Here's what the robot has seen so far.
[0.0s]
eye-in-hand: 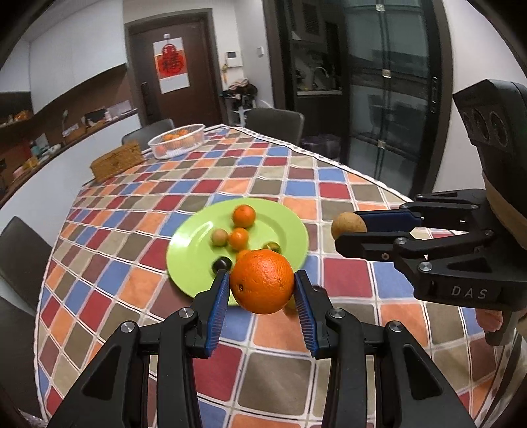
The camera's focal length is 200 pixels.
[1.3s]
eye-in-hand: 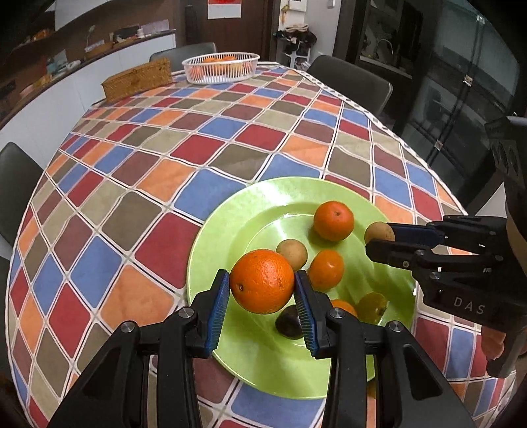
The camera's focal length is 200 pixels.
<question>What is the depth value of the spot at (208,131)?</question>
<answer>Approximately 12.5 inches.</answer>
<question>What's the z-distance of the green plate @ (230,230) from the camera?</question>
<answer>Approximately 7.4 inches.</answer>
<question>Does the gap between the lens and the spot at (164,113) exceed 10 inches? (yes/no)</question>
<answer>Yes.</answer>
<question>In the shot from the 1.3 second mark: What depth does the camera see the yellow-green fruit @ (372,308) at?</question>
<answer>Approximately 5.4 inches.</answer>
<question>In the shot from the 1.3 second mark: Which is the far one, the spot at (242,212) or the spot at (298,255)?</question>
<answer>The spot at (242,212).</answer>
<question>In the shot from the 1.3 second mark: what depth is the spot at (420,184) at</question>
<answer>Approximately 11.0 inches.</answer>
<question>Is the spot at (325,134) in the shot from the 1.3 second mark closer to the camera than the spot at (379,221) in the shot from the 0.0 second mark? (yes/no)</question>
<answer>No.</answer>
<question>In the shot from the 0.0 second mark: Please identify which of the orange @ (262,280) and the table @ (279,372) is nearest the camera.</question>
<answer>The orange.</answer>
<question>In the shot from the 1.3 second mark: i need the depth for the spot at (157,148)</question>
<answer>Approximately 11.3 inches.</answer>
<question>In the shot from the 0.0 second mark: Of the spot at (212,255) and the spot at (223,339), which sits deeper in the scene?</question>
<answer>The spot at (212,255).</answer>
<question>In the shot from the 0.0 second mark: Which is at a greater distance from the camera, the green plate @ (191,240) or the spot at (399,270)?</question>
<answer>The green plate @ (191,240).</answer>
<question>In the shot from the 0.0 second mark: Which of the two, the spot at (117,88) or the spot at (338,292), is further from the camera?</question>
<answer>The spot at (117,88).</answer>
